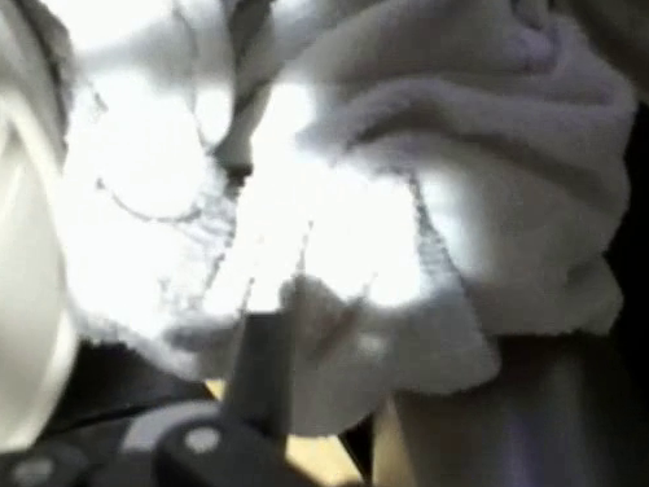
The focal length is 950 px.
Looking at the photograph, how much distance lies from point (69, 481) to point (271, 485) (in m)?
0.023

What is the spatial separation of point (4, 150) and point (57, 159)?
82mm

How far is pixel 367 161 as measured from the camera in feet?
0.584

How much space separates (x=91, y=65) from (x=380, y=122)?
0.054 metres

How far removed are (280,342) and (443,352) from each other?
5.3cm

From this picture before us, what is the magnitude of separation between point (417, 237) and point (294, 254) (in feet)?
0.077

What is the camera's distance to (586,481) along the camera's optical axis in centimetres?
17.6

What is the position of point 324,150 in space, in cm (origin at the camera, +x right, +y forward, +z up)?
(0.0, 17.9, 1.7)

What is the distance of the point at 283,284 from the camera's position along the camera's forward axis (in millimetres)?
176

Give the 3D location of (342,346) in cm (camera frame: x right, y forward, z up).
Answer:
(0.4, 18.5, -2.0)

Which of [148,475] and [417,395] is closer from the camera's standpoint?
[148,475]

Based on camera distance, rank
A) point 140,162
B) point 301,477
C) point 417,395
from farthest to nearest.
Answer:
point 417,395, point 140,162, point 301,477

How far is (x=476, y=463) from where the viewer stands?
18.1 centimetres

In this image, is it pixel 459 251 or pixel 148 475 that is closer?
pixel 148 475

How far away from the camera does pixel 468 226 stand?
18.1 centimetres

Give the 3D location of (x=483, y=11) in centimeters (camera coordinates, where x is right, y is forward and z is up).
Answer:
(3.1, 18.6, 4.6)

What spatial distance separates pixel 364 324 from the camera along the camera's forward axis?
182 millimetres

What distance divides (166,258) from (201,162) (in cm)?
1.9

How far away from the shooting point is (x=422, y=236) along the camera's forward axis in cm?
18.0

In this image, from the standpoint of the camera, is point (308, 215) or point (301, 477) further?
point (308, 215)

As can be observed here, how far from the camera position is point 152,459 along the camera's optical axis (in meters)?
0.115

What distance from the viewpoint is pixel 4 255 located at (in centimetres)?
24.8

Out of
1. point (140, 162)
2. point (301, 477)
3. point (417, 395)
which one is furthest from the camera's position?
point (417, 395)
